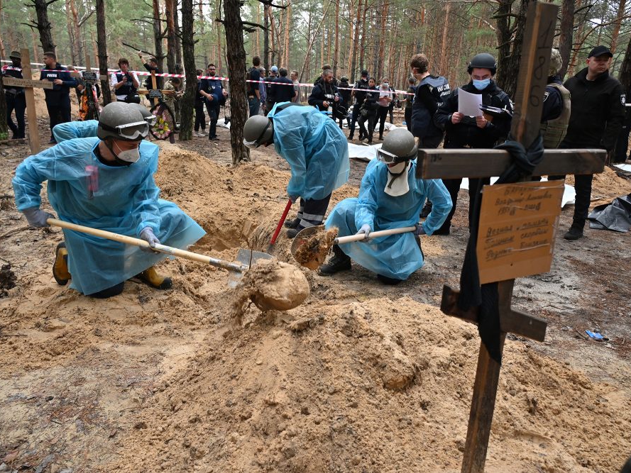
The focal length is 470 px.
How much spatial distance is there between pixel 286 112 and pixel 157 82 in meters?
9.48

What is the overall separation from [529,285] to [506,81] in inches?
181

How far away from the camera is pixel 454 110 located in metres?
4.88

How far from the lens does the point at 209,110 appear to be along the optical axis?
12057 mm

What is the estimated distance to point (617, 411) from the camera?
2.49 m

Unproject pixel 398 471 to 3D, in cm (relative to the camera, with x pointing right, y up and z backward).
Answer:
(36, -103, -202)

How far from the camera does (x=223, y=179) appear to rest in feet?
22.9

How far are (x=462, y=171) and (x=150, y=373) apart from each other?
7.52 ft

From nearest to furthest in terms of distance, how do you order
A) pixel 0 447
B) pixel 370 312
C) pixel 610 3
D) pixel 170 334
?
pixel 0 447 → pixel 370 312 → pixel 170 334 → pixel 610 3

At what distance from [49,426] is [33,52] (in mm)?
49382

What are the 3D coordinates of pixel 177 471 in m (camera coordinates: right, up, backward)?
(-0.63, -1.08, -2.14)

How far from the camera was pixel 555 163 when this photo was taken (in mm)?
1645

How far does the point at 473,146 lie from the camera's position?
15.6ft

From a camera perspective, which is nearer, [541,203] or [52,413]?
[541,203]

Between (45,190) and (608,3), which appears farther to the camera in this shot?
(608,3)

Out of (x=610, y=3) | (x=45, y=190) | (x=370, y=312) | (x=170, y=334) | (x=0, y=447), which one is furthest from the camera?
(x=610, y=3)

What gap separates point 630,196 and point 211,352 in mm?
6151

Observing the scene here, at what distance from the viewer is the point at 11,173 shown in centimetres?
718

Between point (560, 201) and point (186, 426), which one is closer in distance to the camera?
point (560, 201)

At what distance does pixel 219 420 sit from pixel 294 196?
2.90 meters

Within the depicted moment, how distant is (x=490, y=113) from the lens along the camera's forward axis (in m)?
4.41

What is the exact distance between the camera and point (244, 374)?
8.33 feet

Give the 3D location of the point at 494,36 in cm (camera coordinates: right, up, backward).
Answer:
(860, 962, -2217)
